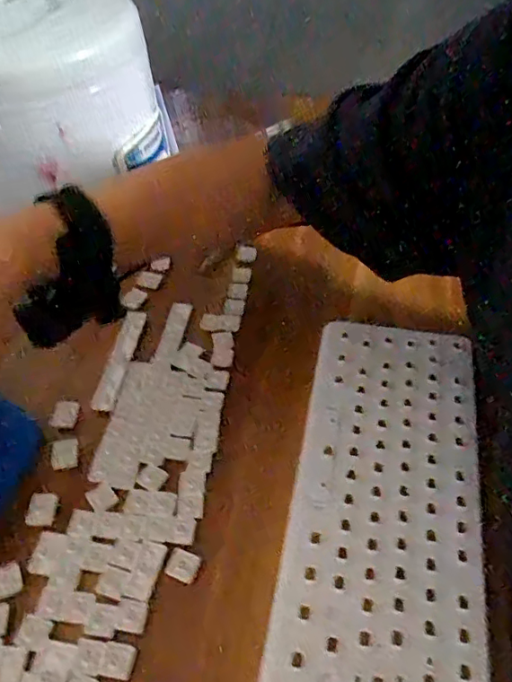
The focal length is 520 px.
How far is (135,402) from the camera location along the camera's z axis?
435 mm

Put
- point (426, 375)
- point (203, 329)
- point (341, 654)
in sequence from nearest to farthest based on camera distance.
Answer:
point (341, 654), point (426, 375), point (203, 329)

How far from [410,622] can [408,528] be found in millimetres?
58

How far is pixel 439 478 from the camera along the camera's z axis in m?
0.380

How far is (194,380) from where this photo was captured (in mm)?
446

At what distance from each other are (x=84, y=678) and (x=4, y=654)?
0.054 m

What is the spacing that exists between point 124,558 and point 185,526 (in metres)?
0.045

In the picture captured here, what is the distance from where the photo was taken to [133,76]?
0.500 metres

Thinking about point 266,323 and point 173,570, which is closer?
point 173,570

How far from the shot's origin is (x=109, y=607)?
0.336m

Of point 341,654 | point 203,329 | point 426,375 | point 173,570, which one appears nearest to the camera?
point 341,654

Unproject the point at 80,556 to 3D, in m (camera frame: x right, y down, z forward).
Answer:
(-0.120, 0.147, 0.358)

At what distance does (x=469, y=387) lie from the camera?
1.393 feet

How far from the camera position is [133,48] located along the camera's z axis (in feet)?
1.628

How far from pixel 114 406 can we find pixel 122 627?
166mm

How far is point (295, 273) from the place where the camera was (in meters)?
0.522

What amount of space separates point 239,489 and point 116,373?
0.496 ft

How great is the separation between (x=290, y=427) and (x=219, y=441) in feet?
0.189

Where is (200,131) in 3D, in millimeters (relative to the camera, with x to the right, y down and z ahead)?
(-83, -315, 787)

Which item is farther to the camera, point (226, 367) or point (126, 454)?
point (226, 367)

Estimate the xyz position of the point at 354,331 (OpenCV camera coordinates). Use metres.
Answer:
(0.088, -0.008, 0.471)

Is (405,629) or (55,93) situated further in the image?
(55,93)

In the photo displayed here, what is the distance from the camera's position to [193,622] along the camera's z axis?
1.091ft
